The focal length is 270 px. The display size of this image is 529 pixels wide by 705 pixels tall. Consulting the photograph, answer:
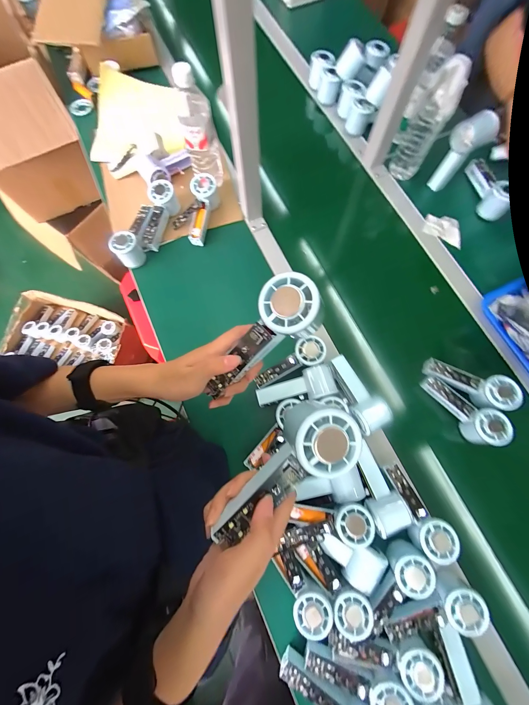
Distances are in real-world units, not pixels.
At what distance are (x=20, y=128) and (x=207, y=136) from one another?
0.62m

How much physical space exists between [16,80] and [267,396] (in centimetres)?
101.2

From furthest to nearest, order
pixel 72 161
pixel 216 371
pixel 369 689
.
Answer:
pixel 72 161 → pixel 369 689 → pixel 216 371

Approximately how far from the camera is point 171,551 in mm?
279

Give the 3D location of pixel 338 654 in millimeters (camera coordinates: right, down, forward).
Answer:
(113, 461, 409)

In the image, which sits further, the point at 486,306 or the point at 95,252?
the point at 95,252

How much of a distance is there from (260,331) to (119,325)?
3.515 ft

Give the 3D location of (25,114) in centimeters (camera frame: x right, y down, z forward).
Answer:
(-64.5, -64.2, 72.0)

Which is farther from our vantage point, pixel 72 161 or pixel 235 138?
pixel 72 161

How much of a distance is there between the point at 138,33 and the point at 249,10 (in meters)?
0.56

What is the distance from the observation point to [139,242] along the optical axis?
600mm

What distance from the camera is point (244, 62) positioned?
17.60 inches

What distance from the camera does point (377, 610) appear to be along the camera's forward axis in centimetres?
42.0

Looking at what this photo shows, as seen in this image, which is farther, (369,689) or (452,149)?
(452,149)

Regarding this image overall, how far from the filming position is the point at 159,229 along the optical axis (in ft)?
2.00

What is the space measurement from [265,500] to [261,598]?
44.6 centimetres

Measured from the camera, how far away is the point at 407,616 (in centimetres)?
41.5

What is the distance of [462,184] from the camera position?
26.36 inches

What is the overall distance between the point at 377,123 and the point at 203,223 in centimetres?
46.9

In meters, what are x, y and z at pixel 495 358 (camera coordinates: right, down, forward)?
(0.497, 0.012, 0.576)

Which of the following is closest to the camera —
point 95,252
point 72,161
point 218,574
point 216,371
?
point 218,574

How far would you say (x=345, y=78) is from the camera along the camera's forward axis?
69.5 cm

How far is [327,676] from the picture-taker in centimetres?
39.8
